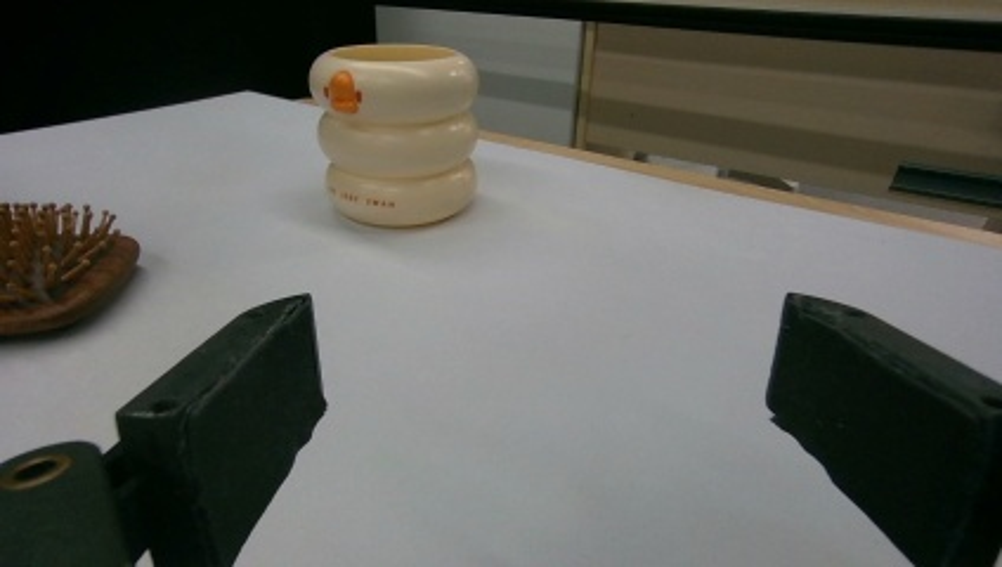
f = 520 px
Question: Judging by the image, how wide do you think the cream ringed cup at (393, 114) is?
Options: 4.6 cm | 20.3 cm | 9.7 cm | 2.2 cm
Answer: 9.7 cm

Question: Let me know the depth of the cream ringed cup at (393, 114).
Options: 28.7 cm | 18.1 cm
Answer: 28.7 cm

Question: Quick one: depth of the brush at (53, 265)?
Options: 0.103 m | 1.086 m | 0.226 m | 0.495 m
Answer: 0.226 m

